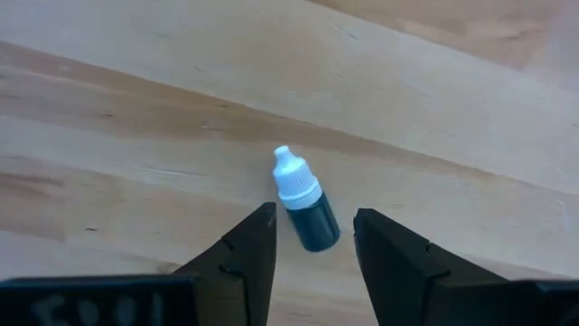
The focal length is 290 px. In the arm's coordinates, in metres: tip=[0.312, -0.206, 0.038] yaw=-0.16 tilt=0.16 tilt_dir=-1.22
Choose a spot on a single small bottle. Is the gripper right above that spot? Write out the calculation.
Single small bottle: at (307, 208)
Spot straight below the gripper: (309, 179)
Error right in the picture ≈ -0.002 m
Error up in the picture ≈ -0.013 m
Picture right, in the arm's axes = (cos(yaw), sin(yaw)) = (cos(-0.16), sin(-0.16)) = (0.987, -0.159)
Picture up, in the arm's axes = (-sin(yaw), cos(yaw)) = (0.159, 0.987)
Move = error right × picture right + error up × picture up = -0.002 × (0.987, -0.159) + (-0.013) × (0.159, 0.987) = (-0.004, -0.013) m
Target = tip + move = (0.312, -0.206) + (-0.004, -0.013) = (0.308, -0.219) m
Length of the move = √((-0.004)² + (-0.013)²) = 0.014 m
Lined up (within 0.02 m)? 0.014 < 0.02, so yes
